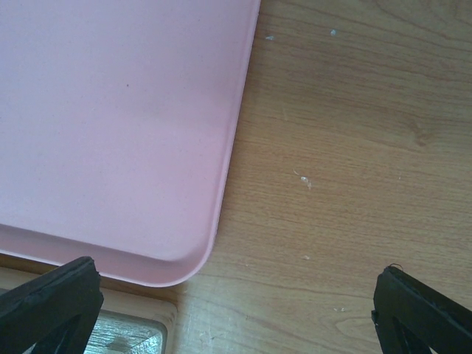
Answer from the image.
[request] How far is the pink tray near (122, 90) beyond where the jaws currently end, along the gripper axis, in centimetres? Tell me briefly.
[reply] 10.4cm along the approach axis.
[request] Gripper vs the pink tray in the camera picture: move up or move down to point straight at it? Answer in a sentence.
[reply] It has to go up to point at the pink tray.
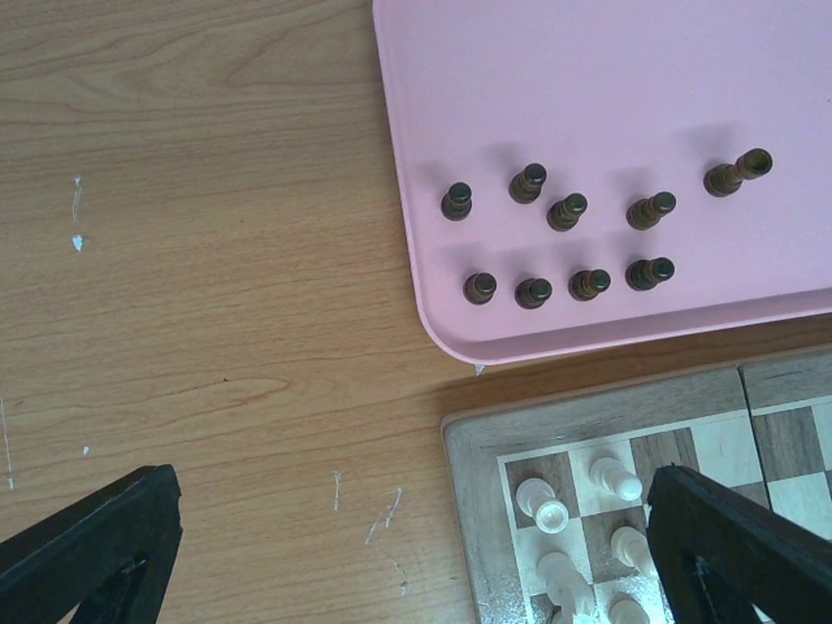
[request] How far is the pink tray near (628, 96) beyond where the jaws currently end, along the gripper axis, in centimetres? Tell me briefly.
[reply] 22.3cm along the approach axis.
[request] Gripper vs the pink tray in the camera picture: move up or move down to point straight at it? Answer in a sentence.
[reply] It has to go up to point at the pink tray.
